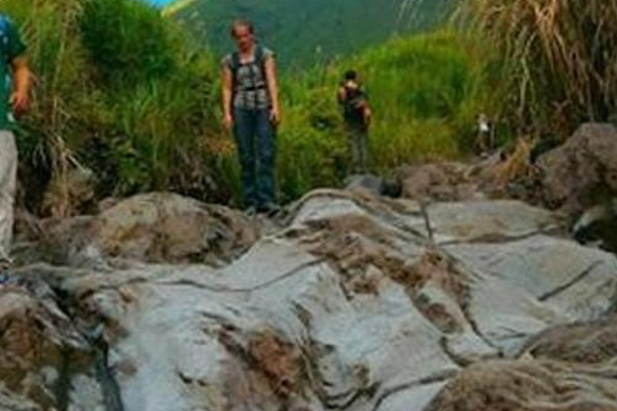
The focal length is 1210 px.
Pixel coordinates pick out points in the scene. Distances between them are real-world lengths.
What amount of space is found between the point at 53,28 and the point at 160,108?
105 centimetres

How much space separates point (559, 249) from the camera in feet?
20.0

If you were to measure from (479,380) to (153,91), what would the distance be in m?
5.99

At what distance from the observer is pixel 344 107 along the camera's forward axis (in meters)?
11.4

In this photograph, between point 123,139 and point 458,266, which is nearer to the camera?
point 458,266

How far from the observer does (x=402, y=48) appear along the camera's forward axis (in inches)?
616

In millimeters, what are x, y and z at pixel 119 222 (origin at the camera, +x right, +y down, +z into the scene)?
(-1085, 96, 6985)

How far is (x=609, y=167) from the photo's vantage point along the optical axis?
6344 millimetres

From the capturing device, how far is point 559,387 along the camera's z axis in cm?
356

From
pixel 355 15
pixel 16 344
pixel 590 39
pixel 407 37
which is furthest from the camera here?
pixel 355 15

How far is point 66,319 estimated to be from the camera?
5.03 metres

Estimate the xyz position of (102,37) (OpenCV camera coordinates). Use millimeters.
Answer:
(-1634, -1330, 9512)

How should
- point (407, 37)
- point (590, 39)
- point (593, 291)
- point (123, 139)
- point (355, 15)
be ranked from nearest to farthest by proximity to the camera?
1. point (593, 291)
2. point (590, 39)
3. point (123, 139)
4. point (407, 37)
5. point (355, 15)

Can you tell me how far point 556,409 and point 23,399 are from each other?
1.93 m

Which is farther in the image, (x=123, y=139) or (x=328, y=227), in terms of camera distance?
(x=123, y=139)

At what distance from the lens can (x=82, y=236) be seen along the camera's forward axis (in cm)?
687

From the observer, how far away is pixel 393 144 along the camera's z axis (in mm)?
12487

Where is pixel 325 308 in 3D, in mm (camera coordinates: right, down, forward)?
(75, 452, 5425)

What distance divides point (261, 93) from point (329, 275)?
289cm

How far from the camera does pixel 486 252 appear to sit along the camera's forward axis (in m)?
6.27

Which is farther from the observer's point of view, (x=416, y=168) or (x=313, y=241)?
(x=416, y=168)

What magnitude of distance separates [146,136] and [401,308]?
159 inches

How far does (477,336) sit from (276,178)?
15.1 feet
